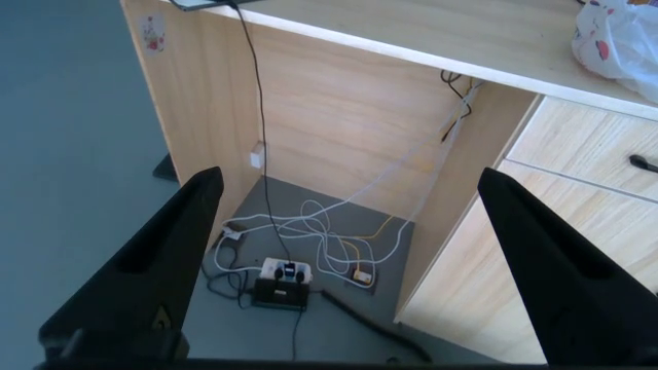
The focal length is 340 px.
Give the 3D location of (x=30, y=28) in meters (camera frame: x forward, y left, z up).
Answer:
(2.251, 1.975, 1.061)

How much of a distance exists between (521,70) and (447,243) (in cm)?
42.7

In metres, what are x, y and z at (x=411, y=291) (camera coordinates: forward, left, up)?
(1.040, -0.248, -0.310)

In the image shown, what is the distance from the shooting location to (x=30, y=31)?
2226mm

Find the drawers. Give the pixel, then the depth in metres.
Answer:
(586, 144), 0.548 metres

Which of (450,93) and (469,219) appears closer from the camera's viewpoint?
(469,219)

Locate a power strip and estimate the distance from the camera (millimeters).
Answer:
(288, 272), 1233 millimeters

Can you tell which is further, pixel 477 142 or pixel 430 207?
pixel 430 207

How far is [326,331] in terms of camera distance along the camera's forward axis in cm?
116.1

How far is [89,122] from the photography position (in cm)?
173.2

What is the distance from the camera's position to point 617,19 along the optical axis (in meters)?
0.45

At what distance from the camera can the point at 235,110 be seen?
3.773ft

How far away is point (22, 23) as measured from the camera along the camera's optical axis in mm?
2282

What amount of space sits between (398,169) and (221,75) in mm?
695

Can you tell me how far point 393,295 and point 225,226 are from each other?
0.70 meters

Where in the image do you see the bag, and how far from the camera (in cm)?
[617, 37], 44.9 cm

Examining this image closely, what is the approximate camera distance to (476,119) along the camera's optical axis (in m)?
0.89

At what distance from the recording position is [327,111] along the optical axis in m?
1.21

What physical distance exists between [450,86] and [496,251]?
499 millimetres

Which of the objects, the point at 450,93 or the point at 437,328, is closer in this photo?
the point at 450,93
